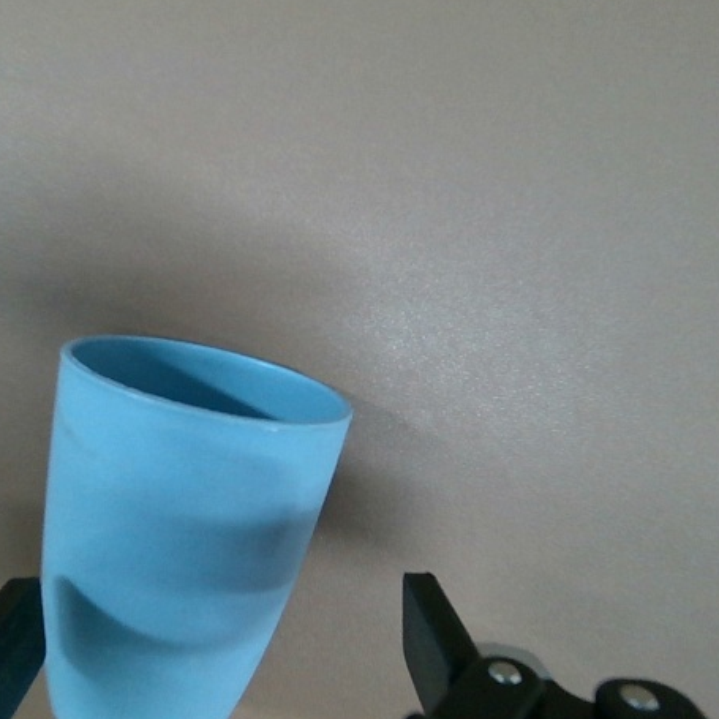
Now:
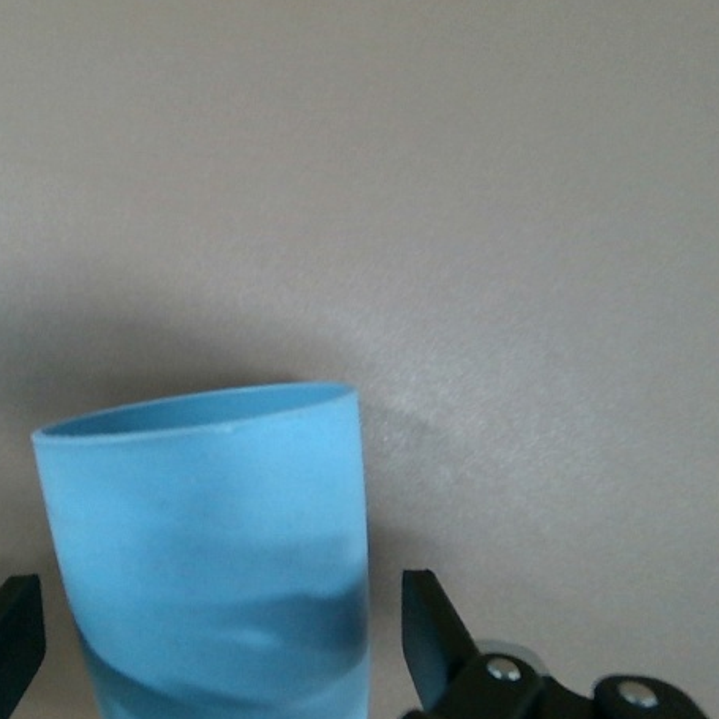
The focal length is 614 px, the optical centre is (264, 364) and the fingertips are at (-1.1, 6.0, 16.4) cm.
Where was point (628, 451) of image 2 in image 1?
[597, 409]
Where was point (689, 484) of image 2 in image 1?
[649, 443]
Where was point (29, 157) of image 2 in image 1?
[51, 84]
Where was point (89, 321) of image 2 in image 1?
[105, 251]
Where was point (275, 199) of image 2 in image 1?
[289, 144]
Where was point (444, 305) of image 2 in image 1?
[442, 261]
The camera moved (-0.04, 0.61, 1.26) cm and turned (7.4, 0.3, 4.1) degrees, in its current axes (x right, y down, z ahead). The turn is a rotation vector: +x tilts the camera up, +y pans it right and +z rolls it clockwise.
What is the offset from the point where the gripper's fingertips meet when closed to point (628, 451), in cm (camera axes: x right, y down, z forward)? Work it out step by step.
In image 1: (597, 409)
Lens distortion: small
Without the rotation = (597, 409) rotated by (-7.4, -0.3, -4.1) degrees = (603, 465)
Parallax in x = 603 - 628 = -25 px
Pixels from centre = 603 - 264 = 339 px
Depth = (focal length × move right - pixels from centre × move ahead) / parallax = (614 × (-0.04) - 339 × 1.26) / (-25) = (-24.56 - 427.14) / (-25) = -451.7 / (-25) = 18.1 cm
Right of the camera = (x - centre x) × depth / focal length = (628 - 264) × 18.1 / 614 = 10.7 cm
Down from the camera = (y - centre y) × depth / focal length = (451 - 364) × 18.1 / 614 = 2.6 cm
Offset = (right, down, depth) - fingertips = (10.7, 2.6, 18.1) - (-1.1, 6.0, 16.4) = (11.8, -3.4, 1.7) cm
Would the fingertips close on that exact spot? no
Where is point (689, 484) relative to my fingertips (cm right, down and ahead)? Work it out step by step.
In image 1: (649, 443)
Lens distortion: small
Without the rotation = (649, 443) rotated by (-7.4, -0.3, -4.1) degrees = (661, 496)
Parallax in x = 661 - 689 = -28 px
Pixels from centre = 661 - 264 = 397 px
Depth = (focal length × move right - pixels from centre × move ahead) / parallax = (614 × (-0.04) - 397 × 1.26) / (-28) = (-24.56 - 500.22) / (-28) = -524.78 / (-28) = 18.7 cm
Right of the camera ≈ 13.1 cm
Down from the camera ≈ 3.7 cm
Offset = (right, down, depth) - fingertips = (13.1, 3.7, 18.7) - (-1.1, 6.0, 16.4) = (14.2, -2.3, 2.3) cm
Would the fingertips close on that exact spot? no
